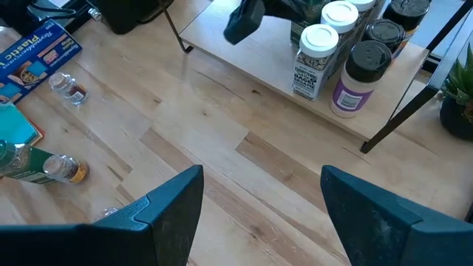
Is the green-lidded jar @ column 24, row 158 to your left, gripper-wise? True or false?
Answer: True.
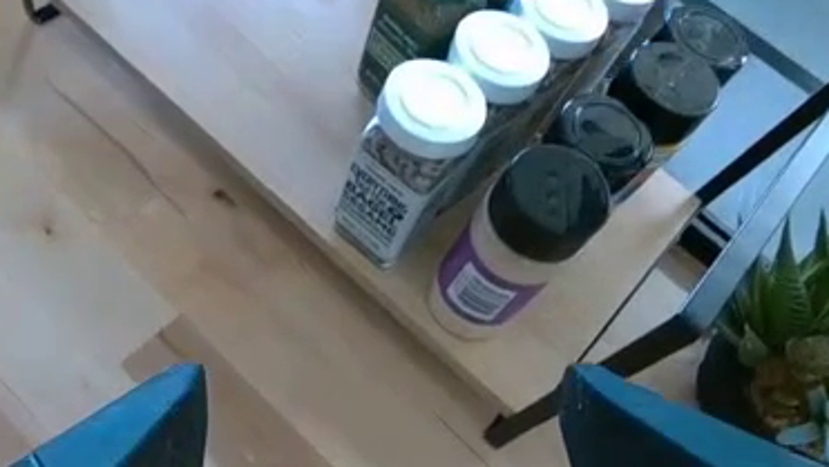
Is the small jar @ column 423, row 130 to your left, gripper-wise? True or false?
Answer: False.
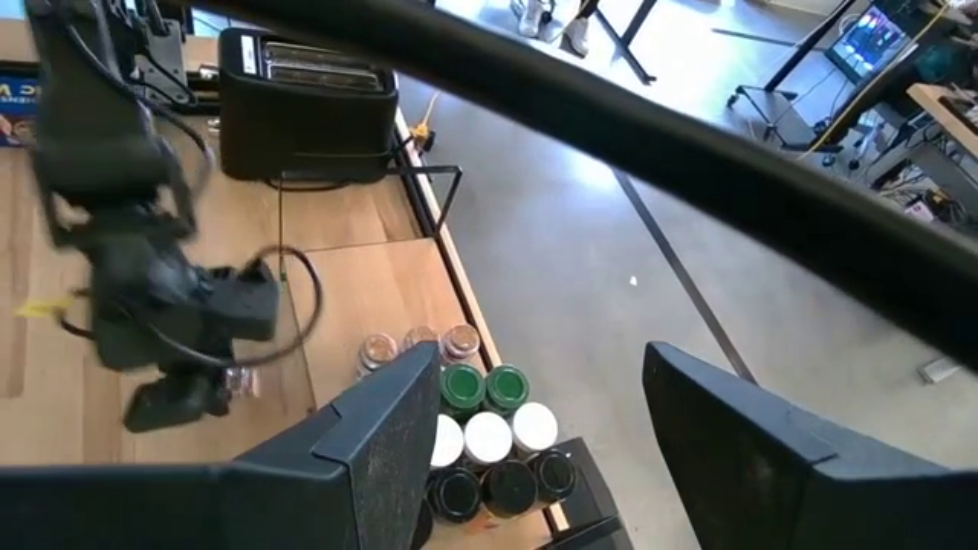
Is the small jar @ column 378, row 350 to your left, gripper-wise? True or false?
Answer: True.
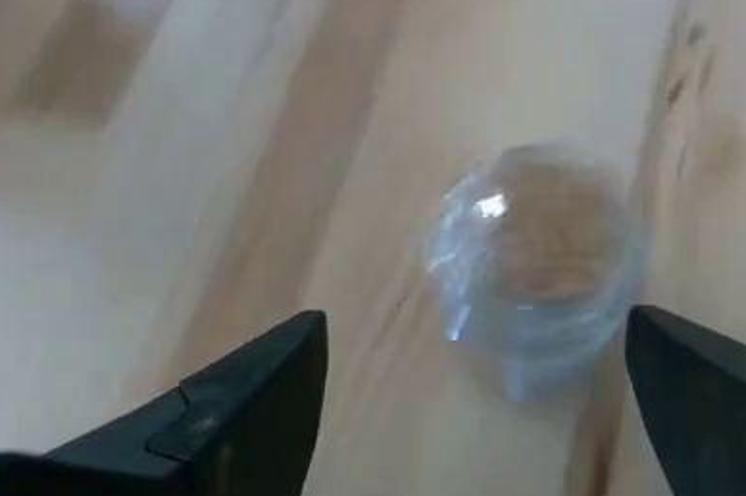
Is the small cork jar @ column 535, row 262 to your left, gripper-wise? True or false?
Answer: False.
